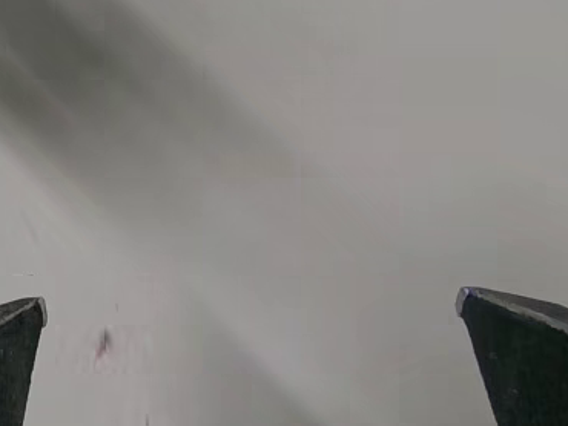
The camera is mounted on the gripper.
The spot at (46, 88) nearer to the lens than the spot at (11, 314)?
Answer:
no
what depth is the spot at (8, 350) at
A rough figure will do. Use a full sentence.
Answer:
The estimated depth of the spot at (8, 350) from the camera is 81 mm.
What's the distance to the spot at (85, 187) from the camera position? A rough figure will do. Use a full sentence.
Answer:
Measured from the camera, the spot at (85, 187) is 195 mm away.
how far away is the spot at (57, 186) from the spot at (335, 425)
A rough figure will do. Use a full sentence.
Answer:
The actual distance between the spot at (335, 425) and the spot at (57, 186) is close to 119 mm.
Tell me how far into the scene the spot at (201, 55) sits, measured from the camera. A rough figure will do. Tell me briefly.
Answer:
The depth at the spot at (201, 55) is 207 mm.
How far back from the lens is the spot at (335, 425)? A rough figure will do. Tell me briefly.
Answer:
The spot at (335, 425) is at a depth of 157 mm.
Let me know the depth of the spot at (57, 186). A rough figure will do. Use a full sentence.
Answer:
The spot at (57, 186) lies at roughly 197 mm from the camera.
